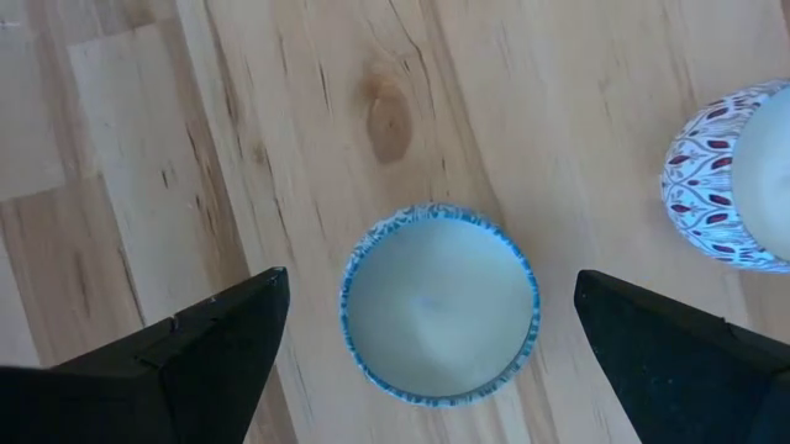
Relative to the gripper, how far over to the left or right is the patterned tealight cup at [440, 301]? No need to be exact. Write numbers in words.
right three millimetres
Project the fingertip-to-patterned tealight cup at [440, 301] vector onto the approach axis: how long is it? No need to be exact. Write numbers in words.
fourteen millimetres
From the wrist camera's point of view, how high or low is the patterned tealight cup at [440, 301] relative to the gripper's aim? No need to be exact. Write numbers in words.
down ten millimetres
